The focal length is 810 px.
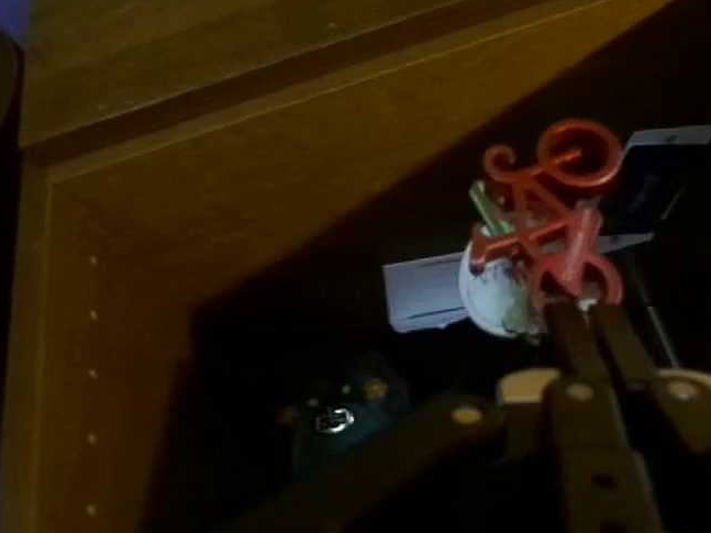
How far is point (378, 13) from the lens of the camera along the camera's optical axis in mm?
378

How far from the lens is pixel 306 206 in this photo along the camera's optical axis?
17.76 inches

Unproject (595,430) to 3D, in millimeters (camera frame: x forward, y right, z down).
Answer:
(113, 34, 23)

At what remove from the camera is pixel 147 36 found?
1.356 ft

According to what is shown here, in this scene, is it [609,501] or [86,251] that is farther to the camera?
[86,251]

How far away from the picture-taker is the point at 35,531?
0.315 meters

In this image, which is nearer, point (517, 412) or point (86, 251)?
point (517, 412)

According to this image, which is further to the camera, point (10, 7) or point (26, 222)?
point (10, 7)

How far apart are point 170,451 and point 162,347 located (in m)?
0.059

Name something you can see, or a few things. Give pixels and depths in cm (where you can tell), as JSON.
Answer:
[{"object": "dark box", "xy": [663, 180], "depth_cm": 48.2}, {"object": "red bicycle tag", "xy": [548, 223]}]

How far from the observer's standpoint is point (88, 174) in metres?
0.404

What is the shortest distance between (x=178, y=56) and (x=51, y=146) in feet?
0.242

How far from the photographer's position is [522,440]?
124 millimetres

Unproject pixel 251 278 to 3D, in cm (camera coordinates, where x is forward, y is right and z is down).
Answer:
(49.4, -6.2, 0.7)

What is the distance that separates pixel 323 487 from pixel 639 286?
521mm

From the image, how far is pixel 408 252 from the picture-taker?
1.639ft

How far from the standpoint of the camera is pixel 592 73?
15.83 inches

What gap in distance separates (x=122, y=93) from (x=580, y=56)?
0.222 meters
